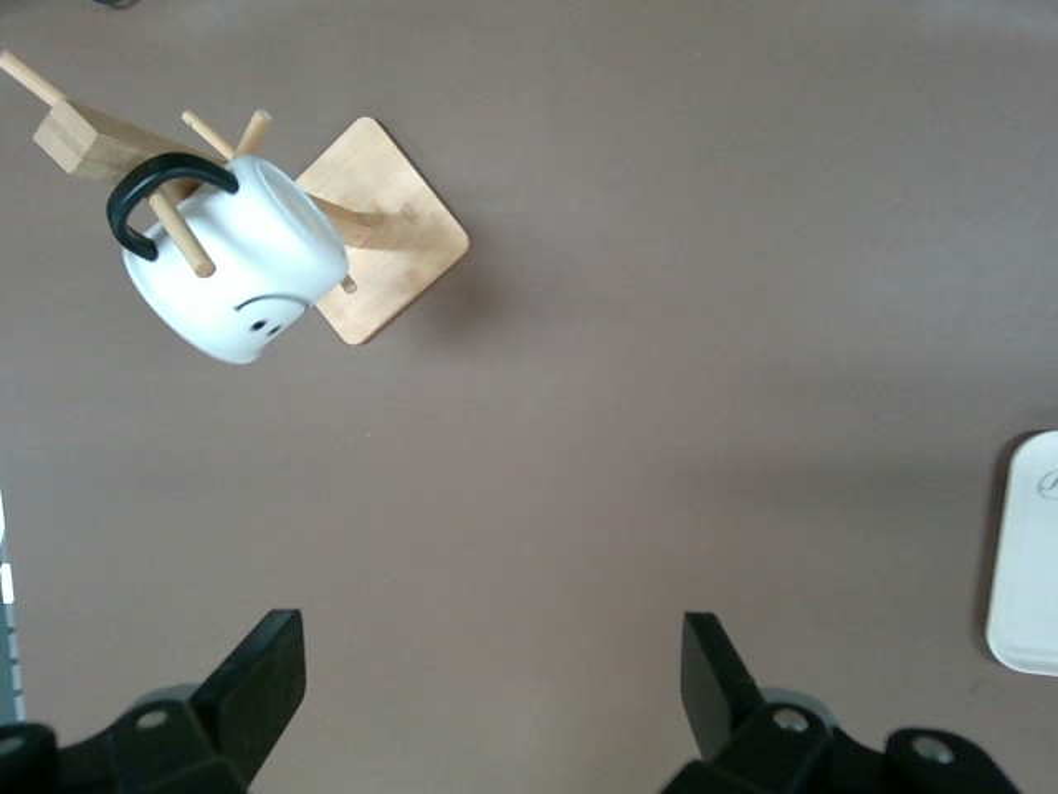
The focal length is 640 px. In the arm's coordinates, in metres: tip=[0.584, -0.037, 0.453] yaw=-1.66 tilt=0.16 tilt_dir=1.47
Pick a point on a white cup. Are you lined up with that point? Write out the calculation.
White cup: pixel (276, 252)
Going straight down, the gripper lands at: (600, 427)
Offset right in the picture ~ -0.148 m
Offset up in the picture ~ 0.129 m
Picture right, in the arm's axes = (cos(yaw), sin(yaw)) = (cos(-1.66), sin(-1.66)) = (-0.089, -0.996)
Picture up, in the arm's axes = (-sin(yaw), cos(yaw)) = (0.996, -0.089)
Move = offset right * picture right + offset up * picture up = -0.148 * (-0.089, -0.996) + 0.129 * (0.996, -0.089) = (0.142, 0.136) m
Target = tip + move = (0.584, -0.037) + (0.142, 0.136) = (0.726, 0.099) m
Distance to move = sqrt(0.142**2 + 0.136**2) = 0.197 m
Lined up (within 0.02 m)? 0.197 >= 0.02, so no
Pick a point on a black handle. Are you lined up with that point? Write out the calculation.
Black handle: pixel (159, 169)
Going straight down, the gripper lands at: (600, 427)
Offset right in the picture ~ -0.190 m
Offset up in the picture ~ 0.166 m
Picture right, in the arm's axes = (cos(yaw), sin(yaw)) = (cos(-1.66), sin(-1.66)) = (-0.089, -0.996)
Picture up, in the arm's axes = (-sin(yaw), cos(yaw)) = (0.996, -0.089)
Move = offset right * picture right + offset up * picture up = -0.190 * (-0.089, -0.996) + 0.166 * (0.996, -0.089) = (0.182, 0.174) m
Target = tip + move = (0.584, -0.037) + (0.182, 0.174) = (0.766, 0.137) m
Distance to move = sqrt(0.182**2 + 0.174**2) = 0.252 m
Lined up (within 0.02 m)? 0.252 >= 0.02, so no
